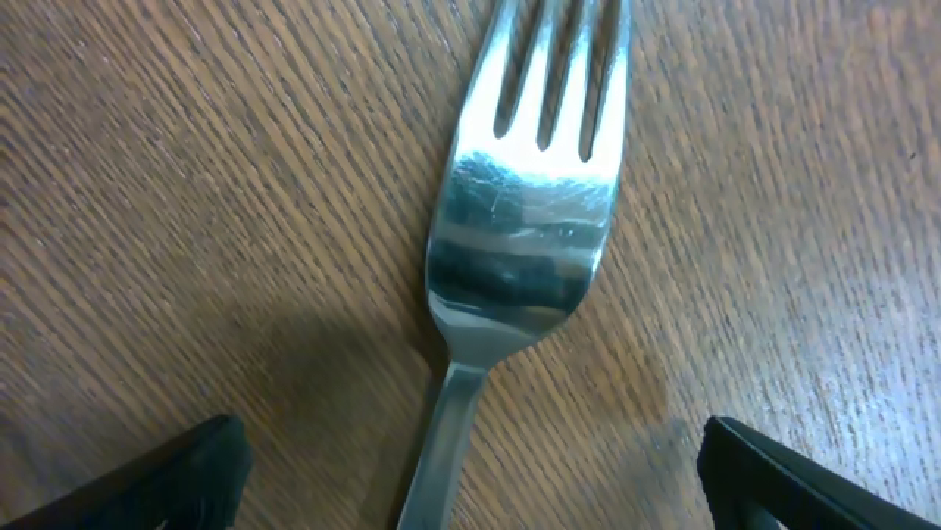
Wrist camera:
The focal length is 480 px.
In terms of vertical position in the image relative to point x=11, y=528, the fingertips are further up.
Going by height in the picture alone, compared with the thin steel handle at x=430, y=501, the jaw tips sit higher.
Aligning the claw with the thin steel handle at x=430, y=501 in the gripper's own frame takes 0.8 cm to the left and 2.0 cm down.
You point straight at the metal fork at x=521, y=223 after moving 0.9 cm to the right and 4.6 cm up.
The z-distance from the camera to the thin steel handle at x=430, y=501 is 10.4 cm.
